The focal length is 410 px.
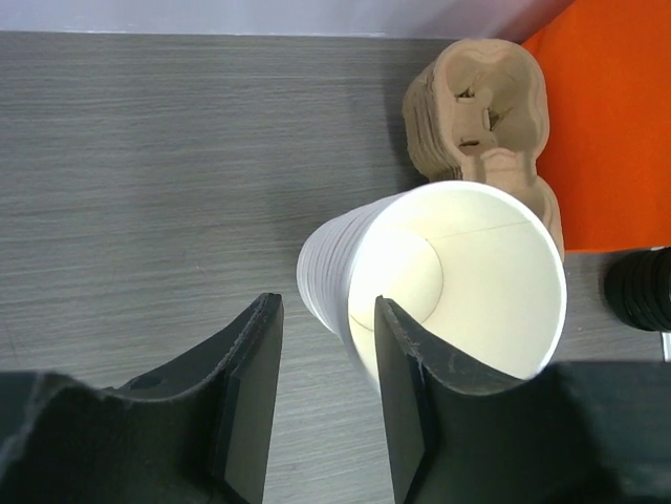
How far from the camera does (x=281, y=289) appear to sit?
0.405 meters

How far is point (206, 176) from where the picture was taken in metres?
0.396

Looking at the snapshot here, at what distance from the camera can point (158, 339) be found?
1.253 ft

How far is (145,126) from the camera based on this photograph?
38.8 cm

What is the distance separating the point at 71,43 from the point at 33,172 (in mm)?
126

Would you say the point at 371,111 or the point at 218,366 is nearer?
the point at 218,366

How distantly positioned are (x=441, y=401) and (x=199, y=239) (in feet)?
1.195

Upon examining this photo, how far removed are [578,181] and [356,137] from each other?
209mm

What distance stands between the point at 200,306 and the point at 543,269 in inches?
12.42

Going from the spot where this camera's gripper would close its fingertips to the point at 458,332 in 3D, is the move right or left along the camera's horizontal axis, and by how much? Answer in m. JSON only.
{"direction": "right", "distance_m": 0.061}

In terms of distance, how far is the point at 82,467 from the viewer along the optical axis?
0.119 ft

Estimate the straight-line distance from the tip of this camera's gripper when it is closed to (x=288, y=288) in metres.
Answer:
0.260

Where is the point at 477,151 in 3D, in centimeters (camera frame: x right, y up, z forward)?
(12.0, 8.7, 35.0)

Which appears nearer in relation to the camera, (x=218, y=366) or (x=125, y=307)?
(x=218, y=366)

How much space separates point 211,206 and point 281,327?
283mm

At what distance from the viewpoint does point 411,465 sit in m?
0.080

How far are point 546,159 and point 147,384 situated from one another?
399mm

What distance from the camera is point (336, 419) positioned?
410 millimetres

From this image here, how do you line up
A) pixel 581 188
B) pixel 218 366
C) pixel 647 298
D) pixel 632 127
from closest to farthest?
pixel 218 366, pixel 632 127, pixel 581 188, pixel 647 298

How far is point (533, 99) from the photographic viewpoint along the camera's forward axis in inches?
13.56

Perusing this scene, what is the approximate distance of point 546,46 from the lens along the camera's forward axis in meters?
0.372

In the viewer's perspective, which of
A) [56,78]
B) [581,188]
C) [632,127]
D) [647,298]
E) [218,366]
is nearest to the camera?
[218,366]

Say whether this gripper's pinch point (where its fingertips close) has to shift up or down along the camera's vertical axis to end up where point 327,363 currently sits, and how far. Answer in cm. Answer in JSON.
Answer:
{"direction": "down", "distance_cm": 9.1}

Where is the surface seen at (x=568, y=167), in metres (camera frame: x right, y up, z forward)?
(0.202, 0.076, 0.356)

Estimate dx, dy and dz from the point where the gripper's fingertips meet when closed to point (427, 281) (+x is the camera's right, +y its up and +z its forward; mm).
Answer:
(51, 4, 68)

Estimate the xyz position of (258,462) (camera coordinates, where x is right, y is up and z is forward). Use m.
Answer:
(-0.019, -0.052, 0.102)

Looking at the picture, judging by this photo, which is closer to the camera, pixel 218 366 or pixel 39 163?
pixel 218 366
